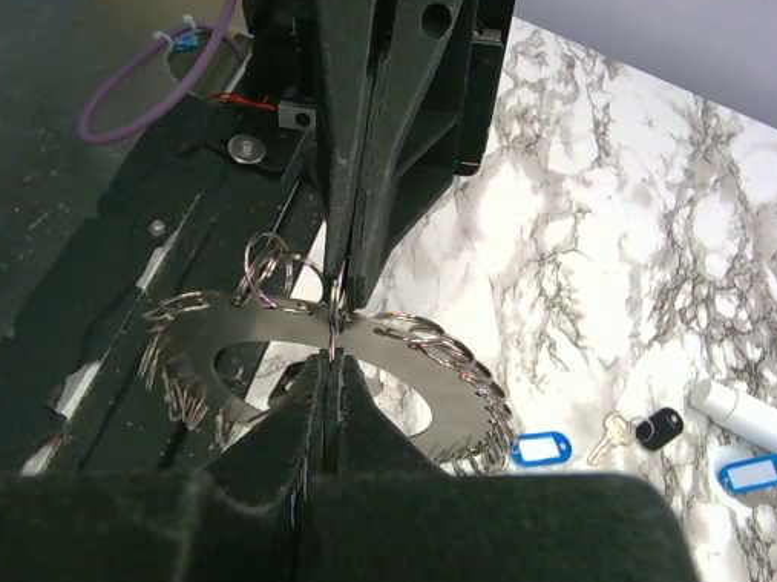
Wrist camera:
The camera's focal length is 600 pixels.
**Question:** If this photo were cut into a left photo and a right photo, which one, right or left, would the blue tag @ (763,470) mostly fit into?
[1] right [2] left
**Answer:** [1] right

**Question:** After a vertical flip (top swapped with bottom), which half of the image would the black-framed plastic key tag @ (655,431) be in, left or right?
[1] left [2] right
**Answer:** [2] right

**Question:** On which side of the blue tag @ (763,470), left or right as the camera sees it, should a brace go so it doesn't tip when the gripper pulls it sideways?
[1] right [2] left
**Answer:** [2] left

